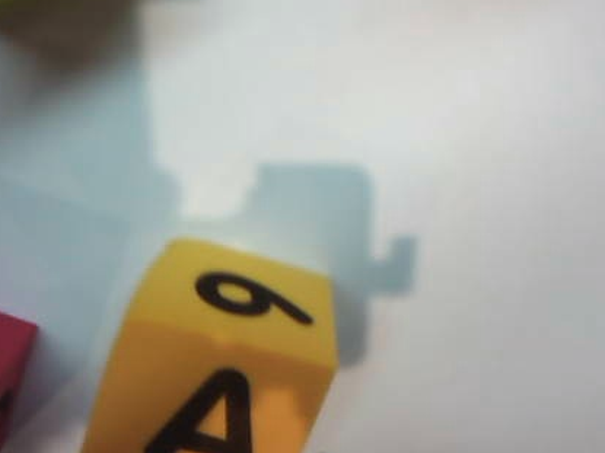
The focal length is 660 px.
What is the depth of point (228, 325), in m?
0.150
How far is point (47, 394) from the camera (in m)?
0.213
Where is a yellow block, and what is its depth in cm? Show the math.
Position in the image: (209, 386)
Endpoints: (114, 351), (318, 410)
Size in pixels = √((318 − 114)² + (410 − 351)²) = 212 px
Physical size ≈ 4.9 cm
Distance from the camera = focal length × physical size / size in pixels = 660 × 4.9 / 212 = 15.3 cm
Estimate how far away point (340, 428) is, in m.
0.216
